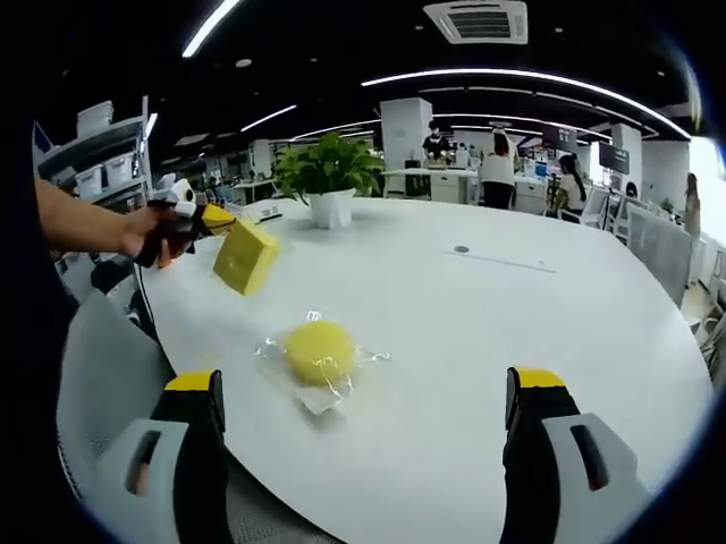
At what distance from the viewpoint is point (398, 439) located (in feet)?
0.605

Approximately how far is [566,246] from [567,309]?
378mm

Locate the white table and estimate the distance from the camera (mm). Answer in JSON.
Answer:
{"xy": [545, 329], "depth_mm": 282}

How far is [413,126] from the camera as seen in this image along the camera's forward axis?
4.967m

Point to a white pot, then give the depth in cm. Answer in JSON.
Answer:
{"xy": [334, 209], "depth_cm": 77.2}

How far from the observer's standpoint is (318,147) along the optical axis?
2.192ft

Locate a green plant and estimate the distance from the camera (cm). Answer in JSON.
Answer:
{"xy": [329, 168], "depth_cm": 66.7}

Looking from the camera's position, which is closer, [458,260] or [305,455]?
[305,455]

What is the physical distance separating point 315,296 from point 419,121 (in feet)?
19.171

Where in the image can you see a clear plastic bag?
(323, 377)

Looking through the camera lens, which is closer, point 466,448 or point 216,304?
point 466,448

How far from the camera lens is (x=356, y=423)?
8.09 inches

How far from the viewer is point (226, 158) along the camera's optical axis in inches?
210.36

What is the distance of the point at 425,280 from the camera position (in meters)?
0.451

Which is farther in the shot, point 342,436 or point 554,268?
point 554,268

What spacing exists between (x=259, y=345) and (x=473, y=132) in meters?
7.439

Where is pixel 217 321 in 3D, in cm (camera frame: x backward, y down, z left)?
(-37.2, 9.8, 27.1)

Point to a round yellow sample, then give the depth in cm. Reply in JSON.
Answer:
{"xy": [321, 349], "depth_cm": 25.6}

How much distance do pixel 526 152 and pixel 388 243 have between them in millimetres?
7251

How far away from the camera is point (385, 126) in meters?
5.271

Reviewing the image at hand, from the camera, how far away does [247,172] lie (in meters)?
5.696

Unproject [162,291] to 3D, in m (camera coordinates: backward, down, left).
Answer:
(-0.487, 0.067, 0.563)
